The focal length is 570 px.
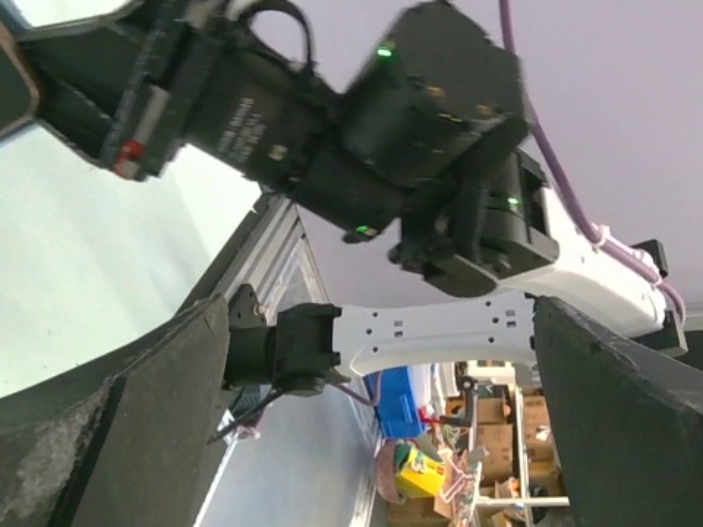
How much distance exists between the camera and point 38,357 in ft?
1.380

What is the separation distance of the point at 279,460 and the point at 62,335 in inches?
14.84

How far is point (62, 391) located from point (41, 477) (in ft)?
0.063

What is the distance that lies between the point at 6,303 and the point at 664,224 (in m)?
0.783

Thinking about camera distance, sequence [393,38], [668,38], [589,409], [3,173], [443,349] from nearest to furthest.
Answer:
[589,409]
[393,38]
[3,173]
[443,349]
[668,38]

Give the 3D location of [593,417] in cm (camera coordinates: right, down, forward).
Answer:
(4.4, 2.8, 10.2)

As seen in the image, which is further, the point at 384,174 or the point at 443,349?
the point at 443,349

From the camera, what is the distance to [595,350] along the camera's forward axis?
0.332 feet

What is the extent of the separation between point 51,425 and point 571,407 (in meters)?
0.092

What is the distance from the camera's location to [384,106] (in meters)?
0.221

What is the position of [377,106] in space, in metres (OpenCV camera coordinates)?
(0.010, -0.063, 0.225)

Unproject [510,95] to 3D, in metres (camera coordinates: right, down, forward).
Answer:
(0.064, -0.068, 0.225)

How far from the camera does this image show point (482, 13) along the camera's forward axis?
67.3cm

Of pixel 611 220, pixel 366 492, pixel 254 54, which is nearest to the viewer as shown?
pixel 254 54

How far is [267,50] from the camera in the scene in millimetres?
261

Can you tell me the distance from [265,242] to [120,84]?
0.520 meters

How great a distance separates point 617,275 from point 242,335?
0.389 meters

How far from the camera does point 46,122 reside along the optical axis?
0.266 m

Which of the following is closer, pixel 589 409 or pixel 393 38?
pixel 589 409

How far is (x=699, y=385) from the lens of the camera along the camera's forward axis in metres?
0.083

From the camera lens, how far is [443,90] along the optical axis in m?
0.209

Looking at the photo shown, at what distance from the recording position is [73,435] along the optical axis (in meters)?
0.079
